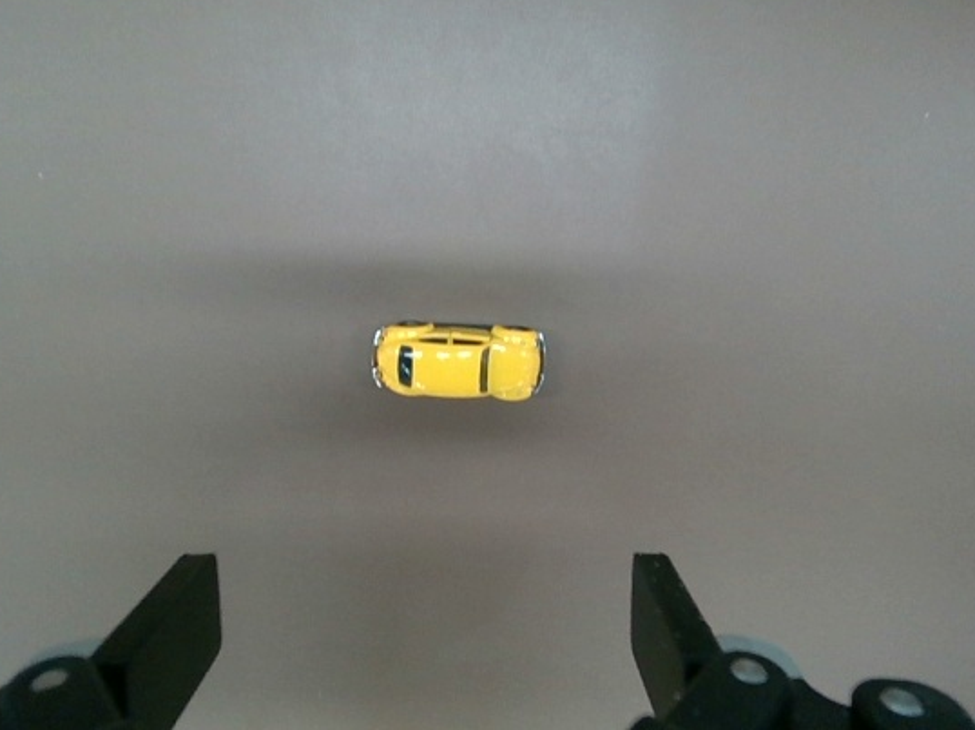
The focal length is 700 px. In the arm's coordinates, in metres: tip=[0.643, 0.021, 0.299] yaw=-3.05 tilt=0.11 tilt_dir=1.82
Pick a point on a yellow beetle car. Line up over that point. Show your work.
Yellow beetle car: pixel (439, 359)
Going straight down, the gripper lands at: (447, 307)
Error right in the image ≈ -0.005 m
Error up in the image ≈ -0.026 m
Image right, in the arm's axes = (cos(yaw), sin(yaw)) = (cos(-3.05), sin(-3.05)) = (-0.996, -0.091)
Image up, in the arm's axes = (-sin(yaw), cos(yaw)) = (0.091, -0.996)
Move = error right × image right + error up × image up = -0.005 × (-0.996, -0.091) + (-0.026) × (0.091, -0.996) = (0.003, 0.026) m
Goal = tip + move = (0.643, 0.021) + (0.003, 0.026) = (0.646, 0.047) m
Length of the move = √(0.003² + 0.026²) = 0.026 m
Already lined up (within 0.02 m)? 0.026 ≥ 0.02, so no
